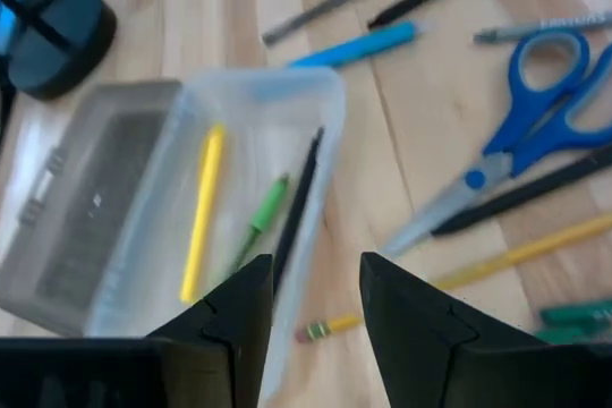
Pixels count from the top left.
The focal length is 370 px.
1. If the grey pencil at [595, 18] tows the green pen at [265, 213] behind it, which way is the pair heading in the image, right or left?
Right
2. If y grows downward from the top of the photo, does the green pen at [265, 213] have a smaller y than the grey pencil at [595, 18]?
No
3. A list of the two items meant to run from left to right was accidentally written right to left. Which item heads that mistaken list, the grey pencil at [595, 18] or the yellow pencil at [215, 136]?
The grey pencil
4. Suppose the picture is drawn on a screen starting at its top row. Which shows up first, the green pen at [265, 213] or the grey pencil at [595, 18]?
The grey pencil
